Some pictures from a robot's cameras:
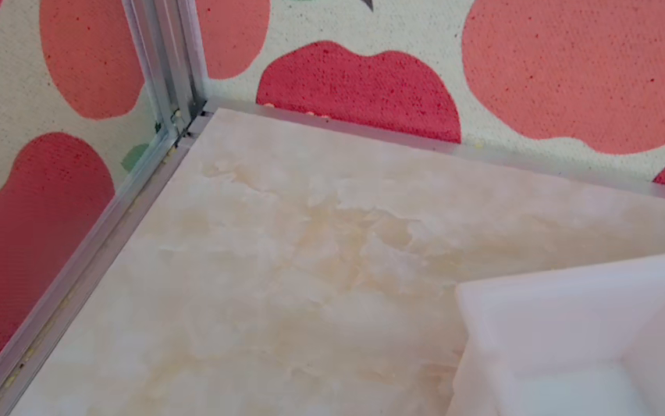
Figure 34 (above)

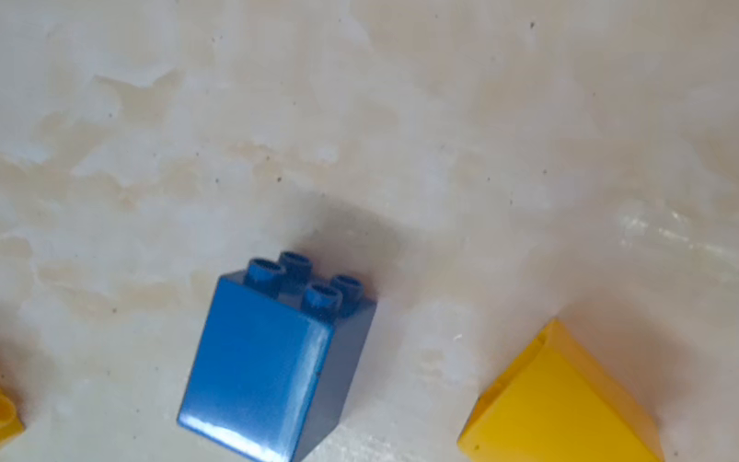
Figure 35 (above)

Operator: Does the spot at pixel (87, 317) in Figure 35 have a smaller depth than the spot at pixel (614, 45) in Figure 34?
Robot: Yep.
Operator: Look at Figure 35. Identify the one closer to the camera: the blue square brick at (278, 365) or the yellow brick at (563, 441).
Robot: yellow brick
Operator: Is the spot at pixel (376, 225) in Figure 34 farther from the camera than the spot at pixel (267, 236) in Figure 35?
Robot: Yep.
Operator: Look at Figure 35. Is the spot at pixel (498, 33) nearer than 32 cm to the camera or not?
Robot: Yep.
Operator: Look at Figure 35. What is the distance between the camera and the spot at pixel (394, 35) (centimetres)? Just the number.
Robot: 17
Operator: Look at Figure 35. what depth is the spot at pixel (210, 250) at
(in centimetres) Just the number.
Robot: 20
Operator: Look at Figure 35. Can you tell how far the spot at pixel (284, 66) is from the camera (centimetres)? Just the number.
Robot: 19
